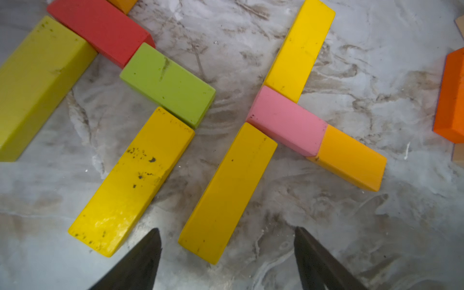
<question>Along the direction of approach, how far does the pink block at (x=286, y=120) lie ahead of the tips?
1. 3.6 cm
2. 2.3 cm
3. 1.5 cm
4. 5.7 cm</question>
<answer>4.</answer>
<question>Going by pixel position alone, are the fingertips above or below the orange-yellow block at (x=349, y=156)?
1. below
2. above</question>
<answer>1.</answer>
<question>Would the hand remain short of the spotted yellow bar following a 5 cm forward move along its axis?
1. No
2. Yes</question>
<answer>1.</answer>
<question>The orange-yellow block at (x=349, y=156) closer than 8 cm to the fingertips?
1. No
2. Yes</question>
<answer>1.</answer>
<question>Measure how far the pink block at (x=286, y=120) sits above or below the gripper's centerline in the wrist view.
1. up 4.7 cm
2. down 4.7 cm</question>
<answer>1.</answer>
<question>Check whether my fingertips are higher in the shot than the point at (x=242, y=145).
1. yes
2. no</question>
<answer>2.</answer>
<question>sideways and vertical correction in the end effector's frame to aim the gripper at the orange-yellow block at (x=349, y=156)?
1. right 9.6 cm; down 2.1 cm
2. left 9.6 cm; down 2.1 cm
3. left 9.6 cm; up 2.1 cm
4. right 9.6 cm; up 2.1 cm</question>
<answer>4.</answer>
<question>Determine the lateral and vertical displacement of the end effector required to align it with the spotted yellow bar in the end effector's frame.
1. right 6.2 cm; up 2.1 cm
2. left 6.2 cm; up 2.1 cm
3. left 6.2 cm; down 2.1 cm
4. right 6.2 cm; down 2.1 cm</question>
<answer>2.</answer>
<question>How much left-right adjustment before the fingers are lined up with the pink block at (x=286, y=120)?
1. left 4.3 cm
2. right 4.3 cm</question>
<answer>2.</answer>
